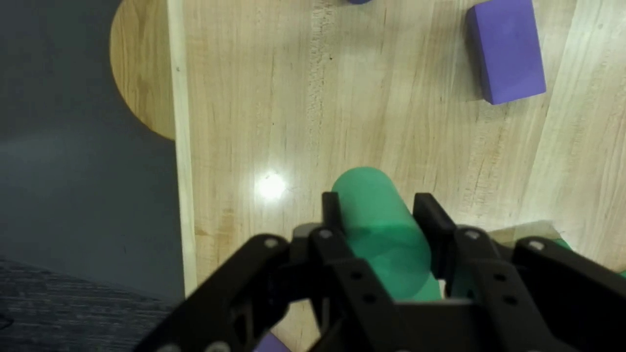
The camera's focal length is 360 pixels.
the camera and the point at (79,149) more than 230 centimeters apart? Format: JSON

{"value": false}

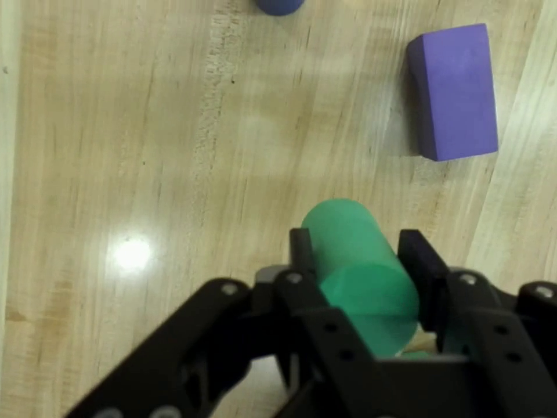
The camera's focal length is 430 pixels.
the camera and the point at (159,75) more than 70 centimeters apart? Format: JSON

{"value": false}

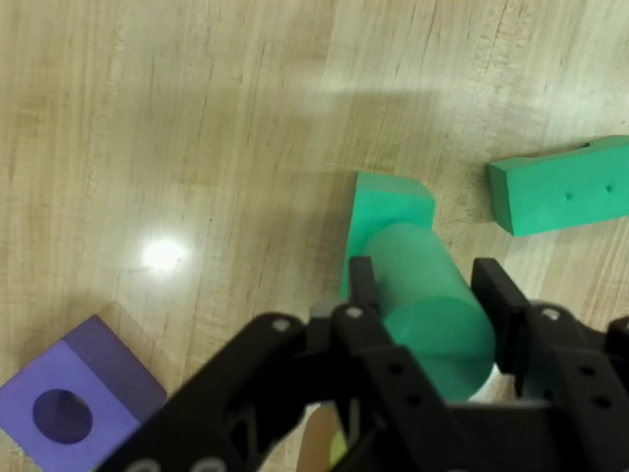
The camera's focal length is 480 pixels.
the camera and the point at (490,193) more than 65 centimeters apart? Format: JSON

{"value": false}

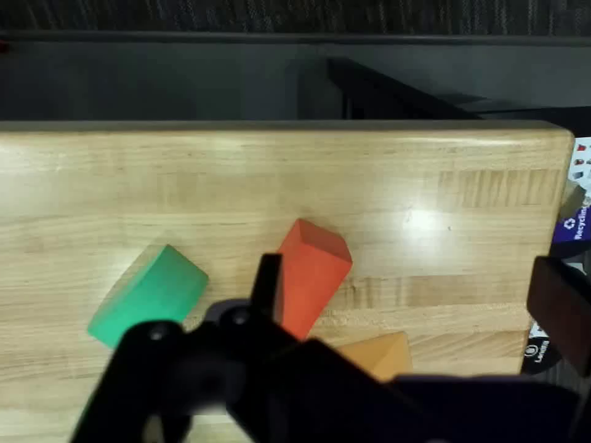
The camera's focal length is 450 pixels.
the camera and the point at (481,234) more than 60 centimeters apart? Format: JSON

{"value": false}

